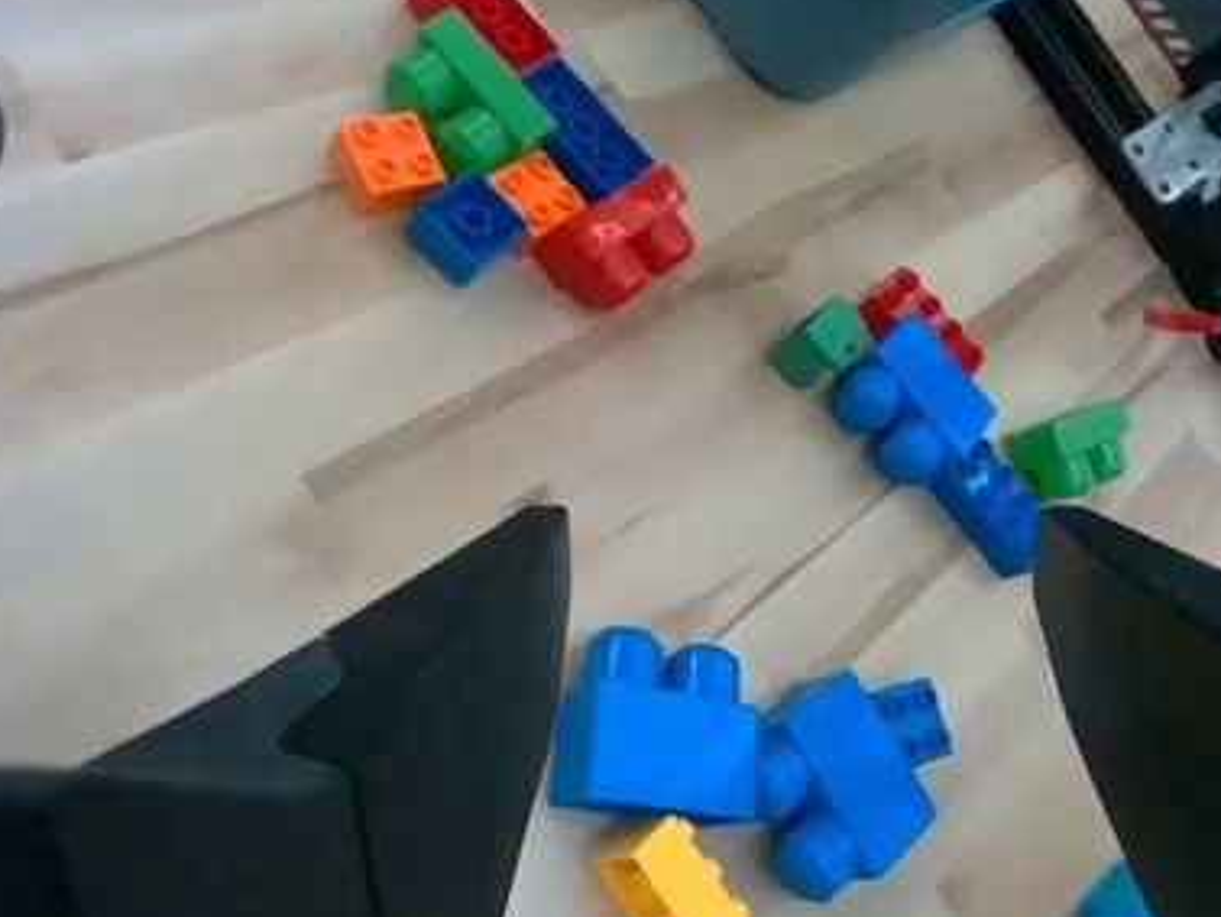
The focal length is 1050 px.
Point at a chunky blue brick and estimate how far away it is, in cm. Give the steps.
Pixel: (597, 153)
Opposite edges: (527, 71), (624, 185)
Apparent size = sqrt((624 - 527)^2 + (185 - 71)^2) = 150 px
Actual size: about 6.3 cm
Depth = focal length * actual size / apparent size = 1050 * 6.3 / 150 = 44.1 cm
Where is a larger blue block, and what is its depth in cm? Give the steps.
Pixel: (986, 500)
Opposite edges: (965, 535), (1025, 486)
Apparent size = sqrt((1025 - 965)^2 + (535 - 486)^2) = 77 px
Actual size: about 3.8 cm
Depth = focal length * actual size / apparent size = 1050 * 3.8 / 77 = 51.8 cm
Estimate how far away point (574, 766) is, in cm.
33.9
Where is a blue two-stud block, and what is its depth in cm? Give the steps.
Pixel: (467, 225)
Opposite edges: (430, 262), (497, 196)
Apparent size = sqrt((497 - 430)^2 + (262 - 196)^2) = 94 px
Actual size: about 3.8 cm
Depth = focal length * actual size / apparent size = 1050 * 3.8 / 94 = 42.4 cm
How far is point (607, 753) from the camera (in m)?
0.34
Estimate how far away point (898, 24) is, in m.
0.49
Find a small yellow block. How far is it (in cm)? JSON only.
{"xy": [662, 876], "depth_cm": 32.9}
